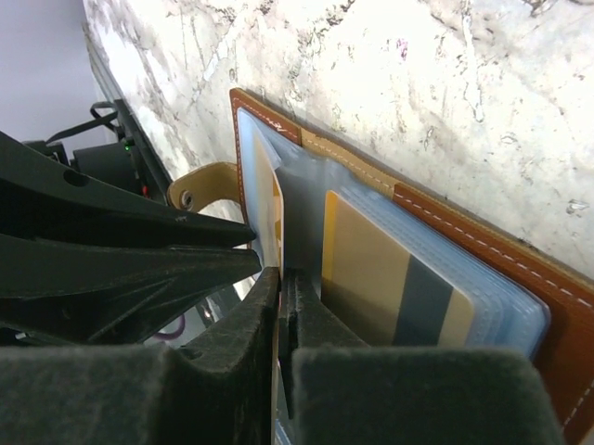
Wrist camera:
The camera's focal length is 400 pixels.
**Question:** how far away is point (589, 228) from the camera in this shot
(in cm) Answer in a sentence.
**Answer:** The depth is 6.8 cm.

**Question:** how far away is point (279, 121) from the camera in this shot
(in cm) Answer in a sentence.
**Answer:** The depth is 14.1 cm.

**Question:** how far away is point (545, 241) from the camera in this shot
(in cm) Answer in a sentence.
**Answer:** The depth is 7.6 cm.

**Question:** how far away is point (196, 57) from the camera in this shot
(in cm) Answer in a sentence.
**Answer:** The depth is 21.3 cm.

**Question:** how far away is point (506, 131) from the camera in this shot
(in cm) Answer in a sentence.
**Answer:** The depth is 7.6 cm.

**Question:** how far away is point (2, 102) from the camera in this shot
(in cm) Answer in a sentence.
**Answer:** The depth is 57.8 cm.

